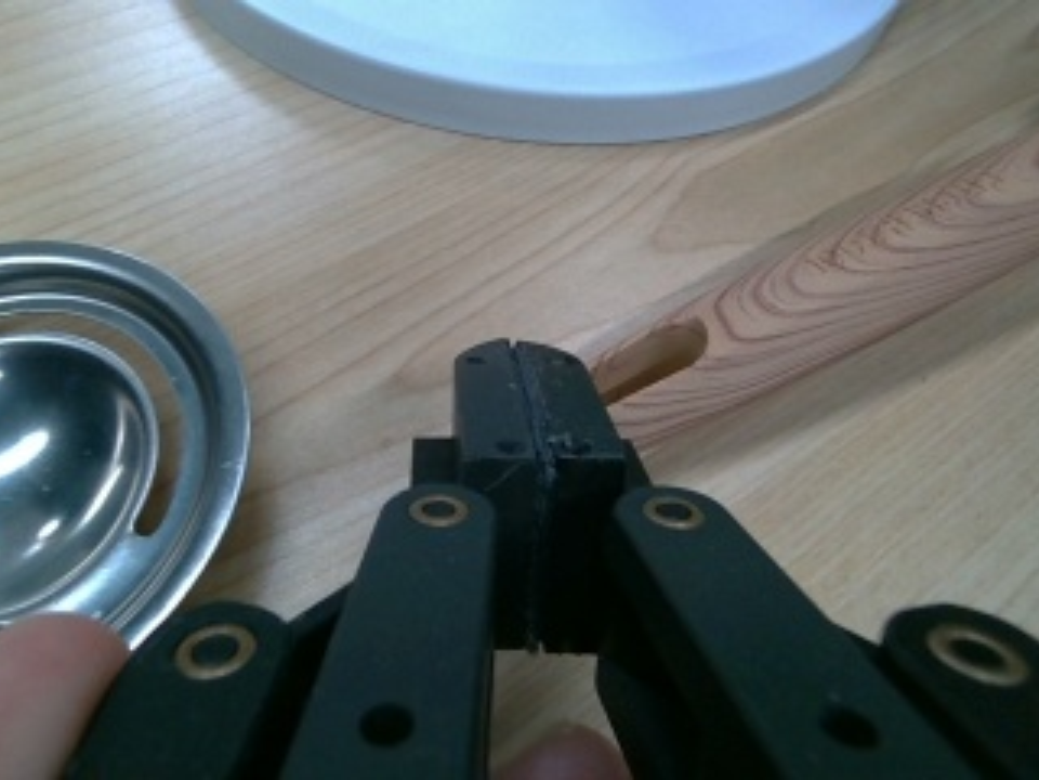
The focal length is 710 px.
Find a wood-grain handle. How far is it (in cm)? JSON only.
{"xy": [839, 290], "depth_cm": 10.8}
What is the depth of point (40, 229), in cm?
13.0
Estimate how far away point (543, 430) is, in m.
0.081
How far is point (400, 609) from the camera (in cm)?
5.9
